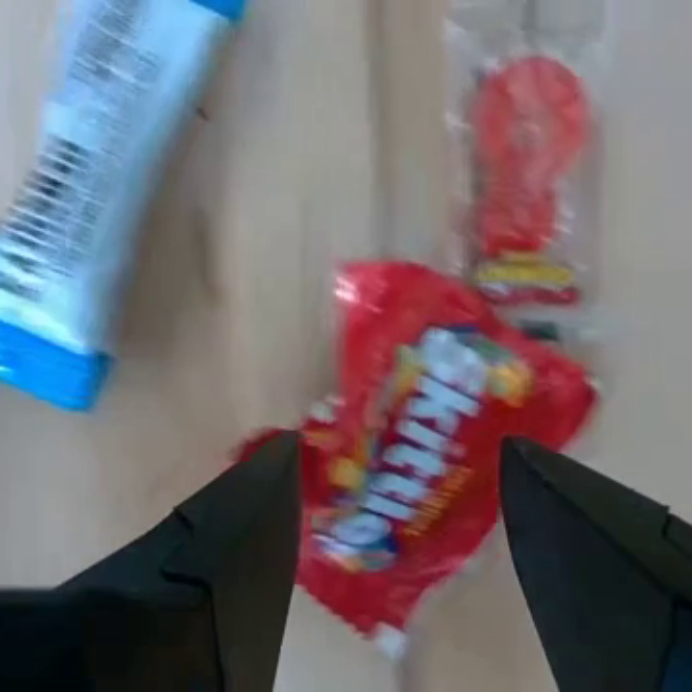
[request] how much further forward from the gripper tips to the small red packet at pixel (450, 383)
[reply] Approximately 2.1 cm.
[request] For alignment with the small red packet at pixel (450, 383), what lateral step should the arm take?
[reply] Estimate: 1.1 cm right.
